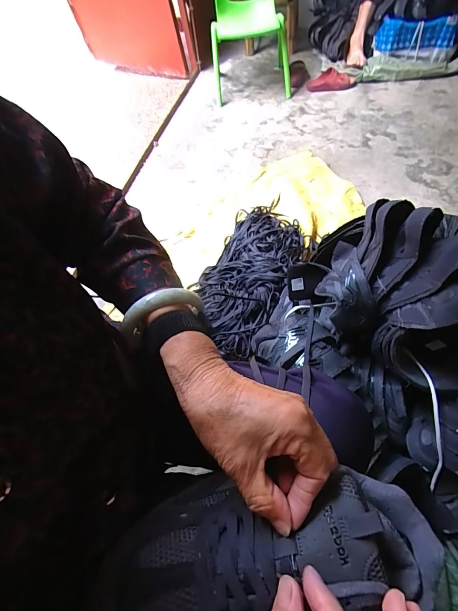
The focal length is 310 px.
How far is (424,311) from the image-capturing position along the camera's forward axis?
457 millimetres

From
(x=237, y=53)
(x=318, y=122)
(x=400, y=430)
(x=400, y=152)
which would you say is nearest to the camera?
(x=400, y=430)

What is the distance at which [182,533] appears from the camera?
24.0 centimetres

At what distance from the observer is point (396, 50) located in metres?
1.49

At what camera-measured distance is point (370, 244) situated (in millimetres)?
565

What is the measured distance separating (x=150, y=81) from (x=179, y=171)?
90.7 cm

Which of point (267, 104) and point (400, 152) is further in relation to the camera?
point (267, 104)

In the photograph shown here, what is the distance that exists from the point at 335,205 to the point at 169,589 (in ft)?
3.56

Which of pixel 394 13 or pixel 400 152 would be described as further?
pixel 394 13

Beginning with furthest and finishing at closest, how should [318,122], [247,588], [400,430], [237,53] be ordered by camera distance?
[237,53] > [318,122] > [400,430] > [247,588]

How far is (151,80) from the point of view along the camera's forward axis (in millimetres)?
1795

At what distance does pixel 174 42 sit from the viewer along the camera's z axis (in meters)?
1.96

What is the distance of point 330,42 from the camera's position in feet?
5.20

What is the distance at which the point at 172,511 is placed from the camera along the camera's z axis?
0.26 m

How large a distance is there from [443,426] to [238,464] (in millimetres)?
487

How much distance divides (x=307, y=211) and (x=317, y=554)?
1.00 meters

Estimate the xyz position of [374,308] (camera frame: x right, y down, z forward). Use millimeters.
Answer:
(268, 5, 544)

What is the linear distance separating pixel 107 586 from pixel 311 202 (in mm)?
1119

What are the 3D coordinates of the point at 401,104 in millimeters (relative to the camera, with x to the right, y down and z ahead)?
(786, -904, 1346)

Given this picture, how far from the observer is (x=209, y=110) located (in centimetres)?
149.3

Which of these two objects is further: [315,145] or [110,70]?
[110,70]

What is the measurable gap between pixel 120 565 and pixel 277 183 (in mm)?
1172

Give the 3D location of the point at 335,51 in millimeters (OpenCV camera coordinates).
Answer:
(565, -1327, 1593)
